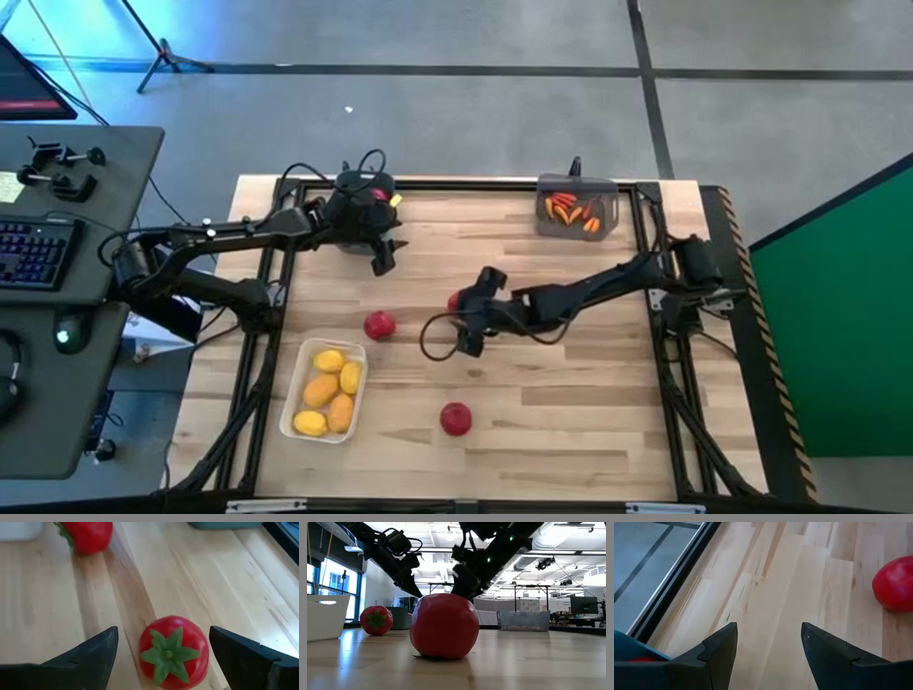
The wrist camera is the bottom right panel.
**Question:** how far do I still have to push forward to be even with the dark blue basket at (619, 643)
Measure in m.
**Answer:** 0.059 metres

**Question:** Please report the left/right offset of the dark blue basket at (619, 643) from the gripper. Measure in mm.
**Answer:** left 171 millimetres

